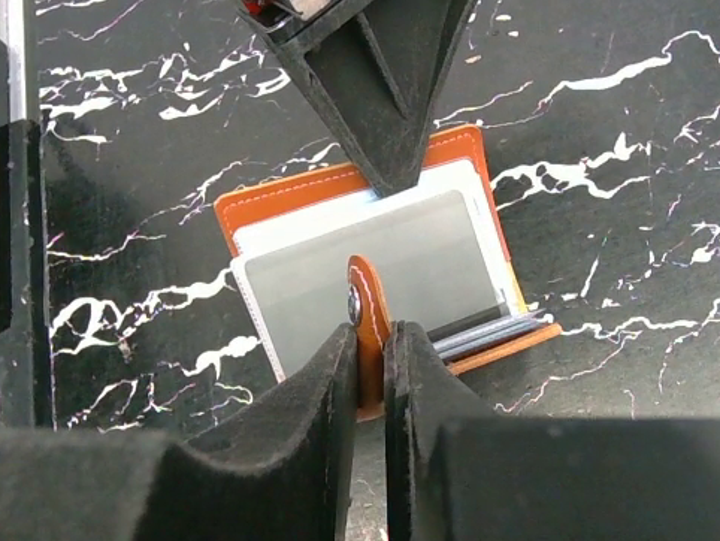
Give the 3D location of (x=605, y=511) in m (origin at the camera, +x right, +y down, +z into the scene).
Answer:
(0.013, 0.013, 0.030)

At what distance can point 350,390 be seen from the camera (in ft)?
0.356

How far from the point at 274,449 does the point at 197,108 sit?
0.276 meters

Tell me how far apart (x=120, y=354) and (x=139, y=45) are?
182 millimetres

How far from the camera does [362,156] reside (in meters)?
0.200

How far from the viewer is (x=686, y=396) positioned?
8.09 inches

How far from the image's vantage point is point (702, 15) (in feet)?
0.850

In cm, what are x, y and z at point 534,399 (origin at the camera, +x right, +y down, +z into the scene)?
(6.6, 4.9, 21.9)

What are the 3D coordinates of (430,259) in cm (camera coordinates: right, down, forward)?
(2.7, -0.4, 22.1)

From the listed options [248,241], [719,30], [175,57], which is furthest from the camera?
[175,57]

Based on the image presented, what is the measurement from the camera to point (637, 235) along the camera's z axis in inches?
9.09

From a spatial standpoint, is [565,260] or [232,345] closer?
[565,260]

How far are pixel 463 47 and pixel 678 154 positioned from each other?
0.114 m

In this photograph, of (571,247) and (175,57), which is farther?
(175,57)

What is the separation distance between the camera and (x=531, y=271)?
0.778 ft

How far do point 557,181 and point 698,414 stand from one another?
0.108 m

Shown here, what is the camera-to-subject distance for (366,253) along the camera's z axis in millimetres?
219

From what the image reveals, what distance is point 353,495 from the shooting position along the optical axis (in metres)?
0.225

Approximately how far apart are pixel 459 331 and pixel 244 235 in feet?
0.285

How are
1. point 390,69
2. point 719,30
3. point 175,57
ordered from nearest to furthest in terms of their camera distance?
point 390,69
point 719,30
point 175,57

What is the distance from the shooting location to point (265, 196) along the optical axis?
0.215 metres

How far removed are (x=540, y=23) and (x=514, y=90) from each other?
0.135 feet
